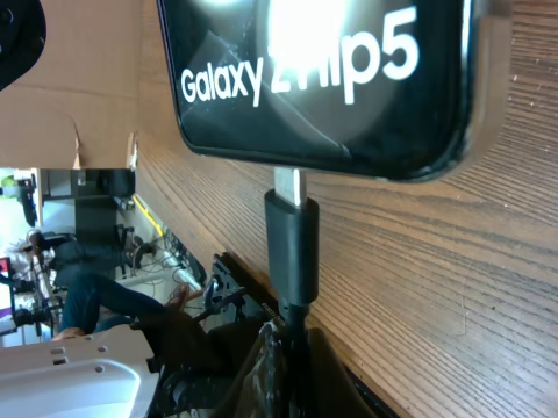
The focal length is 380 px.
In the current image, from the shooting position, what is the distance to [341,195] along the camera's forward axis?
0.35 metres

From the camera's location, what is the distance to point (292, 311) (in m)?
0.09

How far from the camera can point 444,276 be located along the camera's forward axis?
27.6 centimetres

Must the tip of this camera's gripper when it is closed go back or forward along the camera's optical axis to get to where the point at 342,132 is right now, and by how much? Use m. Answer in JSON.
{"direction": "back", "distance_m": 0.043}

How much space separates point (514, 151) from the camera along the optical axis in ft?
0.75

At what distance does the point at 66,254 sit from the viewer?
3.18 metres

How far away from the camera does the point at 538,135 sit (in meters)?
0.22

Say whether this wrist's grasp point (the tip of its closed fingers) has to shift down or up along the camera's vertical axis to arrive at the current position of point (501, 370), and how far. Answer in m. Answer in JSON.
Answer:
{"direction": "down", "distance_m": 0.077}

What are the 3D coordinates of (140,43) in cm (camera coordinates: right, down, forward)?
(-26.8, -32.2, 74.7)

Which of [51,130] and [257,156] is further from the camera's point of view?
[51,130]

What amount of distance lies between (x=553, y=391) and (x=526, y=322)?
1.71 inches

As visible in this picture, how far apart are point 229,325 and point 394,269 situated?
187 mm

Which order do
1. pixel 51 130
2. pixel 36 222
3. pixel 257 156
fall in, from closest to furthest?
1. pixel 257 156
2. pixel 51 130
3. pixel 36 222

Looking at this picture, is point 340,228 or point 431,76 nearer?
point 431,76

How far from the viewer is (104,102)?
2.464 ft

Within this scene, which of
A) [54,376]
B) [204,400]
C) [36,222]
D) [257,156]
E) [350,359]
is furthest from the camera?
[36,222]

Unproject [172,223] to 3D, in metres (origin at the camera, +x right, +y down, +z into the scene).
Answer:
(-0.191, 0.026, 0.696)

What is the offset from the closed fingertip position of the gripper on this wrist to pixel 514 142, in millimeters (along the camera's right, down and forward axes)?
(144, -77, 134)

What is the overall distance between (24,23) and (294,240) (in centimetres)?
16.5

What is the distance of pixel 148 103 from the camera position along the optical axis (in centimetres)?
74.4

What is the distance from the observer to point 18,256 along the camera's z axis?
3.30 metres

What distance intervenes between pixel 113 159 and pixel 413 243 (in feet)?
2.26

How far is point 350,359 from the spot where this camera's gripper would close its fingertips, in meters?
0.30

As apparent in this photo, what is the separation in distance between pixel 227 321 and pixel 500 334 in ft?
1.04

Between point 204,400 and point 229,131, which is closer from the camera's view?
point 229,131

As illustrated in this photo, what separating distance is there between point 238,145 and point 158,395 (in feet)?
1.00

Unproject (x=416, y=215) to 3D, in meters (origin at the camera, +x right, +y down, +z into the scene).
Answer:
(0.109, 0.005, 0.291)
